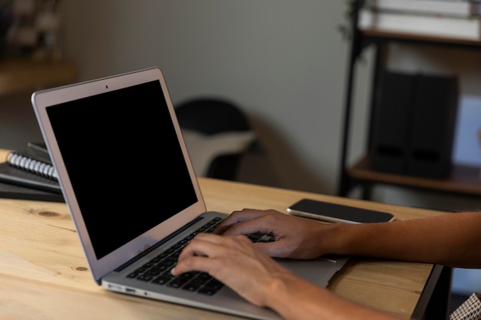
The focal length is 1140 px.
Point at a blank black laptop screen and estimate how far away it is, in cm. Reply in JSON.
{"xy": [122, 162], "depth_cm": 137.4}
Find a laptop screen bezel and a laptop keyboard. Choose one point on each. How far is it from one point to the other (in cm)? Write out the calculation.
Laptop screen bezel: pixel (65, 181), depth ~ 126.0 cm
Laptop keyboard: pixel (187, 278), depth ~ 127.5 cm
Offset in the image plane ~ 17.2 cm
Depth offset = 127.5 - 126.0 = 1.5 cm
Total distance = sqrt(offset in the image plane**2 + depth offset**2) = sqrt(17.2**2 + 1.5**2) = 17.3 cm
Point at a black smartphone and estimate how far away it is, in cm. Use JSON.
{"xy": [337, 212], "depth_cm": 157.9}
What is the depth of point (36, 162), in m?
1.625
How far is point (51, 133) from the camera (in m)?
1.260
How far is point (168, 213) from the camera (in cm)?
143.7
